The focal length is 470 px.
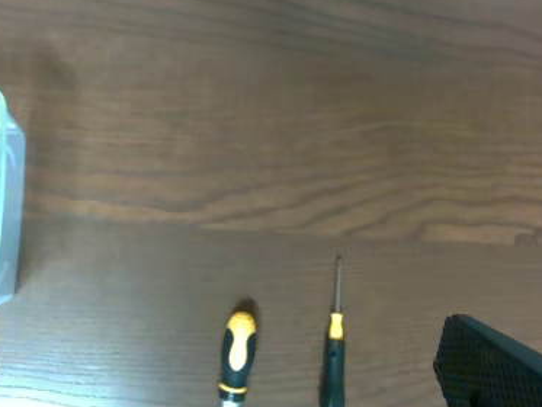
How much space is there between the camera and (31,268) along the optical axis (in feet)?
1.37

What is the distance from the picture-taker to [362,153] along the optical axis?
500mm

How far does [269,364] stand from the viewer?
452 mm

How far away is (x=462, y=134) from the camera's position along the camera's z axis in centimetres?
52.6

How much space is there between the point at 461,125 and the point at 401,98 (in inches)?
2.76

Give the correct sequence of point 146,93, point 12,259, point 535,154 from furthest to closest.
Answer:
point 535,154 → point 146,93 → point 12,259

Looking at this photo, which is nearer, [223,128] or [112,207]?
[112,207]

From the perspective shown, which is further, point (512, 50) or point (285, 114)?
point (512, 50)

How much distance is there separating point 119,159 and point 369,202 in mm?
254

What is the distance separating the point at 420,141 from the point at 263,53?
18.9 centimetres

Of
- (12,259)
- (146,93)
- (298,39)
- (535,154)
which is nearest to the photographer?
(12,259)

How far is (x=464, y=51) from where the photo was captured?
0.54 m

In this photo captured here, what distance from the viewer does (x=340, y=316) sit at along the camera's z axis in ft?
1.52

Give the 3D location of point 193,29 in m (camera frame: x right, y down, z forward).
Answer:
(-0.081, -0.182, 0.479)

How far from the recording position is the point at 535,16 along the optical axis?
566mm

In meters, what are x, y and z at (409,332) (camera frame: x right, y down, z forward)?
(0.132, 0.124, 0.485)

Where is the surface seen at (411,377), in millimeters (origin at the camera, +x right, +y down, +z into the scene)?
(132, 165, 479)

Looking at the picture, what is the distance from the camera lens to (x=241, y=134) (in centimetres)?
47.6

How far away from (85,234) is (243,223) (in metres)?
0.15

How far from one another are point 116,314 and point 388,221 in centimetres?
28.1

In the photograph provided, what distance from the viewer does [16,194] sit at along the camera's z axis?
1.360 ft

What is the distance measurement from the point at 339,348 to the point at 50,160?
0.33 m

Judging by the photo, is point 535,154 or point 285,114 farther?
point 535,154
